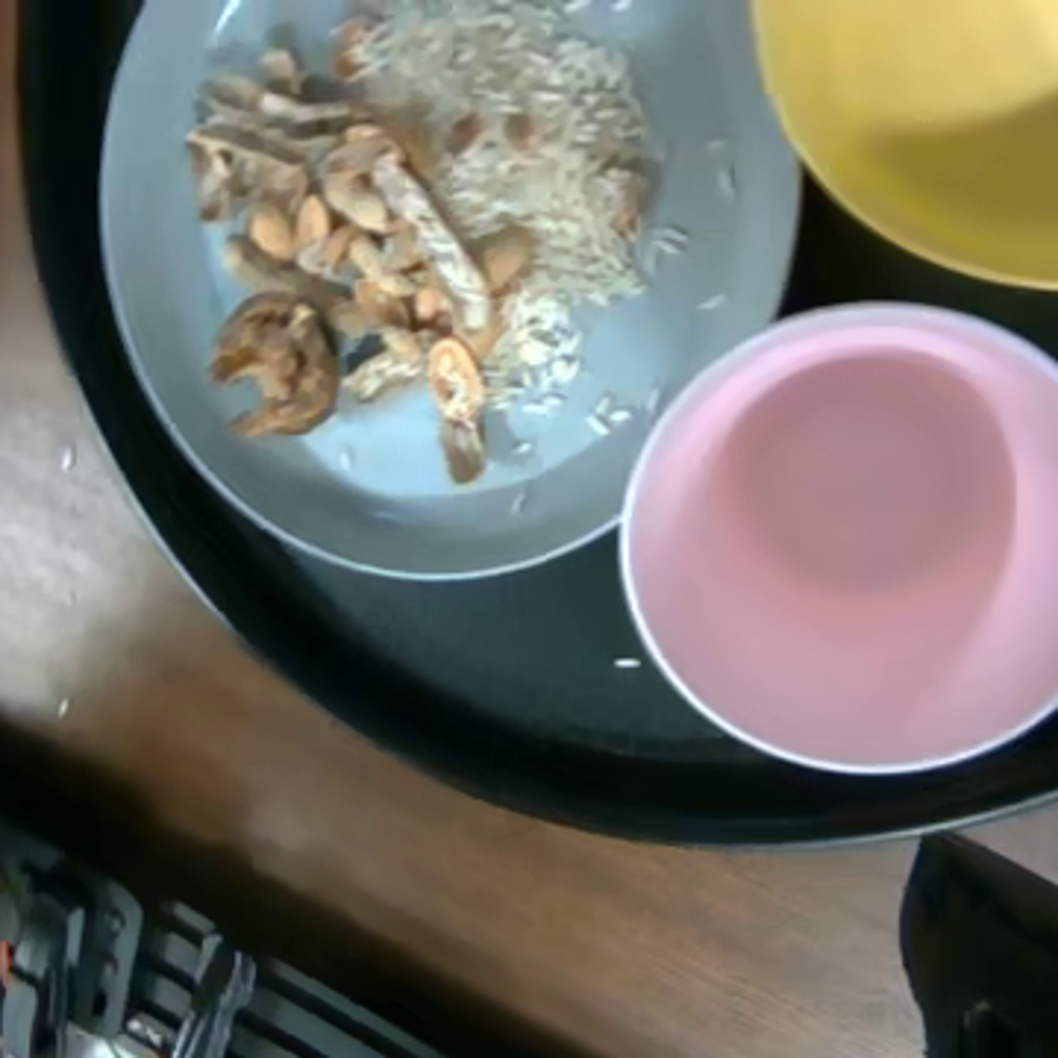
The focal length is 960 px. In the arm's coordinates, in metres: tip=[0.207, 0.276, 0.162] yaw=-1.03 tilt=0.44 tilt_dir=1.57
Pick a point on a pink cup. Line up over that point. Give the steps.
Pink cup: at (880, 530)
Going straight down, the gripper lands at: (692, 540)
Gap right in the picture ≈ 0.044 m
Gap up in the picture ≈ 0.007 m
Picture right, in the arm's axes = (cos(yaw), sin(yaw)) = (cos(-1.03), sin(-1.03)) = (0.515, -0.857)
Picture up, in the arm's axes = (-sin(yaw), cos(yaw)) = (0.857, 0.515)
Move = gap right × picture right + gap up × picture up = 0.044 × (0.515, -0.857) + 0.007 × (0.857, 0.515) = (0.029, -0.034) m
Target = tip + move = (0.207, 0.276) + (0.029, -0.034) = (0.236, 0.242) m
Length of the move = √(0.029² + (-0.034)²) = 0.045 m
Lined up to begin with (within 0.02 m)? 0.045 ≥ 0.02, so no
